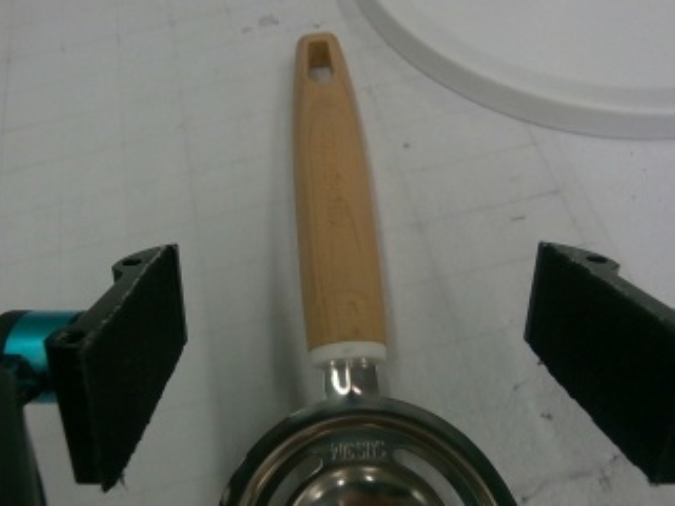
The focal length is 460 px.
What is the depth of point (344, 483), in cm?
11.1
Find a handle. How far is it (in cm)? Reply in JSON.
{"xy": [334, 199], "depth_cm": 13.2}
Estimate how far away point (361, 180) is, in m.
0.137
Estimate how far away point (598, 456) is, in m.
0.117
